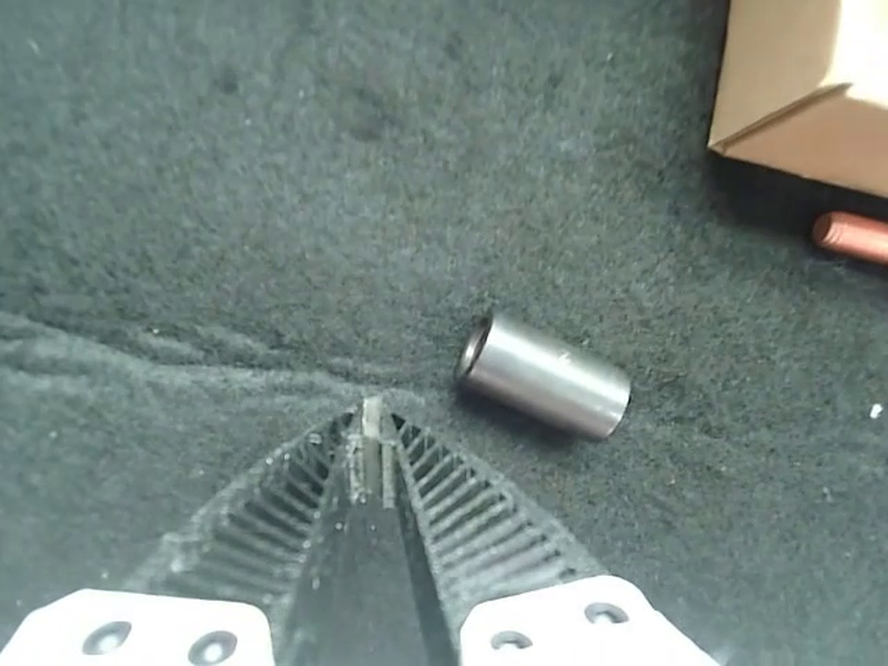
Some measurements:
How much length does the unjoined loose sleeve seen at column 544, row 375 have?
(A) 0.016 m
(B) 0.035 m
B

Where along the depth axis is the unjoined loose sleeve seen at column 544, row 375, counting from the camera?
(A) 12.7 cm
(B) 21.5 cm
A

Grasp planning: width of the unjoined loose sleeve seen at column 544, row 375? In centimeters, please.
1.7 cm

